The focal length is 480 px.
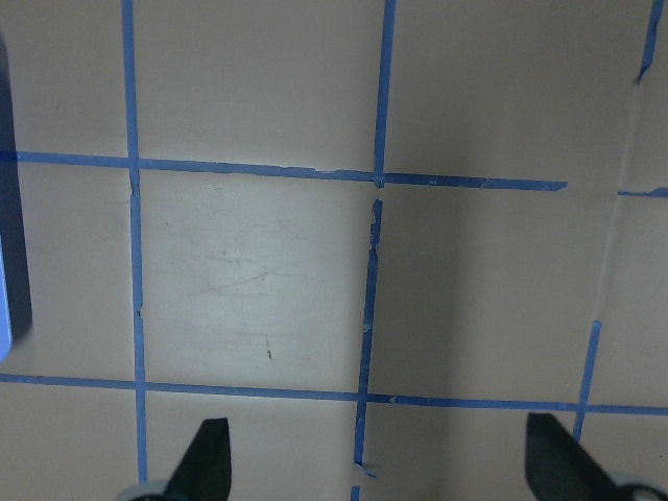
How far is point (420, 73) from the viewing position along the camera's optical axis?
1.489 ft

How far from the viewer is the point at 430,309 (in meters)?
0.505

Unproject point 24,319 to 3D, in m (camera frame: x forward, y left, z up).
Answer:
(0.508, 0.329, -0.071)

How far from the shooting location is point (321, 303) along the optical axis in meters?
0.504

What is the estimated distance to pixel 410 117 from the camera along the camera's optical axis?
1.518 ft

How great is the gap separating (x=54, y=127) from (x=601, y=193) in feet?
1.762

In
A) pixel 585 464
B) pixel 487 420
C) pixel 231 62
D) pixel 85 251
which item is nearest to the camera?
pixel 585 464

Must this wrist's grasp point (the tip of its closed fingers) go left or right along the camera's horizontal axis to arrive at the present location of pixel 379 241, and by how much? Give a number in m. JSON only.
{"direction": "right", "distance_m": 0.031}

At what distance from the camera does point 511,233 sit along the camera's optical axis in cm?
48.7

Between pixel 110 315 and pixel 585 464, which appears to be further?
pixel 110 315

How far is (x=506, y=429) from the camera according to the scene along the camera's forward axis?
1.760 feet

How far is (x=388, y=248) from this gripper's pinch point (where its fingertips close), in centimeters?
33.9

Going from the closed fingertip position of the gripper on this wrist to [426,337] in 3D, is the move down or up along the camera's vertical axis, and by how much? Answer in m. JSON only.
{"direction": "down", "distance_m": 0.033}

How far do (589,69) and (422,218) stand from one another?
0.680 feet

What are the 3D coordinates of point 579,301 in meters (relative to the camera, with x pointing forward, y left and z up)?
(0.503, -0.253, -0.051)

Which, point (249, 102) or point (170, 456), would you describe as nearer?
point (249, 102)

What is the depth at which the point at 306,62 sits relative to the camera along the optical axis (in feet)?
1.481

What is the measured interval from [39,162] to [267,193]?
0.224m

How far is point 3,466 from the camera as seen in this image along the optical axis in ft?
1.793

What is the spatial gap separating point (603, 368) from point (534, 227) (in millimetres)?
178

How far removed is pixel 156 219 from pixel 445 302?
306mm

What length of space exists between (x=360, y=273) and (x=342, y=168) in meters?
0.108

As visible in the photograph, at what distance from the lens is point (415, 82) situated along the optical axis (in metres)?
0.456

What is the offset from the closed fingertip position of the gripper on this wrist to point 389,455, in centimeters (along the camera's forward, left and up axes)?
(38.3, -4.7, -17.1)

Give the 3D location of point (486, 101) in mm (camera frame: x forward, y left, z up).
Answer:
(459, -142, 143)

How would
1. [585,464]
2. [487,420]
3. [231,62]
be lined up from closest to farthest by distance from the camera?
1. [585,464]
2. [231,62]
3. [487,420]

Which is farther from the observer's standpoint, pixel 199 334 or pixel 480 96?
pixel 199 334
